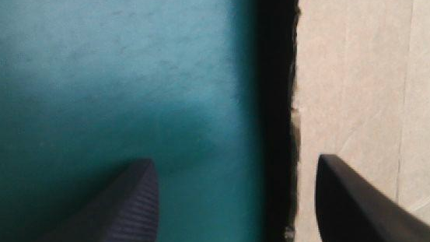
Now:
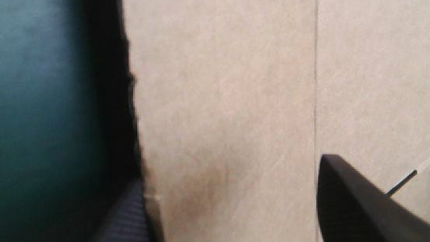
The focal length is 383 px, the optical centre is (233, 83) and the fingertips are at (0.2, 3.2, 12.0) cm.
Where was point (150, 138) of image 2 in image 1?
[302, 61]
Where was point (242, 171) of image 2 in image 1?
[352, 113]
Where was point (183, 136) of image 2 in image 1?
[320, 67]
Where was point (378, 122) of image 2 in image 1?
out of view
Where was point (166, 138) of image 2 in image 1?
[310, 65]
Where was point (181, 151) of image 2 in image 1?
[317, 78]
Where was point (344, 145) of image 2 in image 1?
[424, 119]
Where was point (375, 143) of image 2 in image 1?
out of view
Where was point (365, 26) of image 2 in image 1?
out of view
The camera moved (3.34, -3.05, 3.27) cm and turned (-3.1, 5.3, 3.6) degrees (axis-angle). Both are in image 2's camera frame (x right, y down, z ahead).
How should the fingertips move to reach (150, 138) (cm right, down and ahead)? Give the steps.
Same point in image 1: (302, 61)
Lens distortion: small
Without the rotation = (302, 61) rotated by (3.1, -5.3, -3.6) degrees = (264, 37)
Disparity in x = 264 − 150 = 114 px
Pixels from centre = 264 − 233 = 31 px
Depth = (focal length × move right − pixels from centre × move ahead) ÷ disparity = (383 × 3.34 − 31 × 3.27) ÷ 114 = (1279.22 − 101.37) ÷ 114 = 1177.85 ÷ 114 = 10.3 cm
Right of the camera = (x − centre x) × depth ÷ focal length = (150 − 233) × 10.3 ÷ 383 = -2.2 cm
Down from the camera = (y − centre y) × depth ÷ focal length = (138 − 83) × 10.3 ÷ 383 = 1.5 cm
Offset = (right, down, depth) − fingertips = (-2.2, 1.5, 10.3) − (0.2, 3.2, 12.0) = (-2.4, -1.7, -1.7) cm
Between the fingers? no
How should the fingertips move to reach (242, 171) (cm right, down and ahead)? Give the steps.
Same point in image 1: (352, 113)
Lens distortion: small
Without the rotation = (352, 113) rotated by (3.1, -5.3, -3.6) degrees = (315, 86)
Disparity in y = 86 − 171 = -85 px
Pixels from centre = 86 − 83 = 3 px
Depth = (focal length × move down − pixels from centre × move ahead) ÷ disparity = (383 × (-3.05) − 3 × 3.27) ÷ (-85) = (-1168.15 − 9.81) ÷ (-85) = -1177.96 ÷ (-85) = 13.9 cm
Right of the camera = (x − centre x) × depth ÷ focal length = (242 − 233) × 13.9 ÷ 383 = 0.3 cm
Down from the camera = (y − centre y) × depth ÷ focal length = (171 − 83) × 13.9 ÷ 383 = 3.2 cm
Offset = (right, down, depth) − fingertips = (0.3, 3.2, 13.9) − (0.2, 3.2, 12.0) = (0.1, 0.0, 1.9) cm
Between the fingers? no
